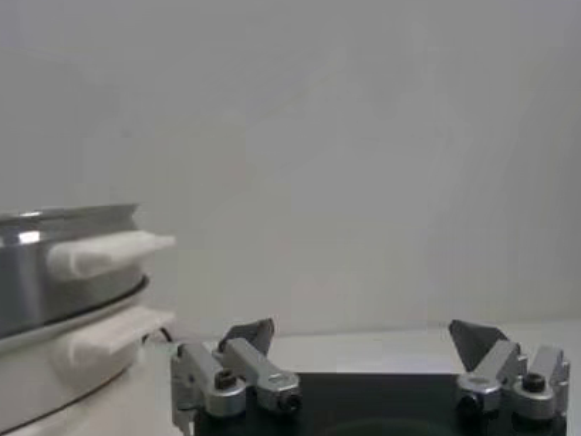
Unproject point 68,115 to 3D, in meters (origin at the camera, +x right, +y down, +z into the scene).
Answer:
(-0.335, -0.156, 0.749)

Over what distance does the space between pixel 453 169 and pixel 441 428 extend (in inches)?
22.00

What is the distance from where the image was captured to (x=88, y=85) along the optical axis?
736 millimetres

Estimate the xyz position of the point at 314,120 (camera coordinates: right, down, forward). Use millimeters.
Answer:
(37, -141, 671)

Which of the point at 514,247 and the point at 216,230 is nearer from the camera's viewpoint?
the point at 514,247

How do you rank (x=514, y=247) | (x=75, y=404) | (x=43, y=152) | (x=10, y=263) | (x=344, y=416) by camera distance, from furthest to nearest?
(x=43, y=152) > (x=514, y=247) > (x=75, y=404) > (x=10, y=263) > (x=344, y=416)

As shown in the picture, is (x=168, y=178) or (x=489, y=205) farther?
(x=168, y=178)

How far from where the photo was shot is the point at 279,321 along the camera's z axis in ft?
2.35

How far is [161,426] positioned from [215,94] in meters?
0.45

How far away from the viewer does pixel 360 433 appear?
0.13 metres

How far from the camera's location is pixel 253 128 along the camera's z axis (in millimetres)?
691

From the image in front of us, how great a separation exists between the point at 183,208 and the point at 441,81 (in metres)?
0.42

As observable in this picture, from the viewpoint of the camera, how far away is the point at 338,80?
2.159ft

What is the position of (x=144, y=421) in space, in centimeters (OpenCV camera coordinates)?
(-12.1, 17.0, 40.3)

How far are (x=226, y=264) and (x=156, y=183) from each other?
0.531 feet

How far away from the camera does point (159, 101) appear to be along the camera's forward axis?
0.72m

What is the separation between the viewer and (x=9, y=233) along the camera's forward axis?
0.30m

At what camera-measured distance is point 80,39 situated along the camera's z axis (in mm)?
730

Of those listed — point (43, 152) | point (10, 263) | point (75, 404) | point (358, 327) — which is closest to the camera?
point (10, 263)

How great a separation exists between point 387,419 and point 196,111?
63.3cm

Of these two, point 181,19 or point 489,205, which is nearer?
point 489,205

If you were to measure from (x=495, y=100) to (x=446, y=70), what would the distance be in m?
0.08

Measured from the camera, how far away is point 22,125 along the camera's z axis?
30.20 inches
